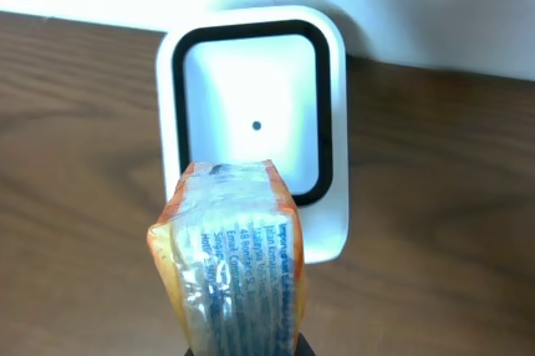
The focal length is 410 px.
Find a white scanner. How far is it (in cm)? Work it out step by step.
Location: (250, 87)
Edge pixels: (160, 136), (347, 134)
Span in the image = √((347 − 160)² + (136 − 134)²) = 187 px
True span ≈ 8.8 cm
Distance = focal length × true span / span in the image = 410 × 8.8 / 187 = 19.3 cm
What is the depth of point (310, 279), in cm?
24.8
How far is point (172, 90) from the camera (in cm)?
18.4
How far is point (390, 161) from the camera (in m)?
0.25
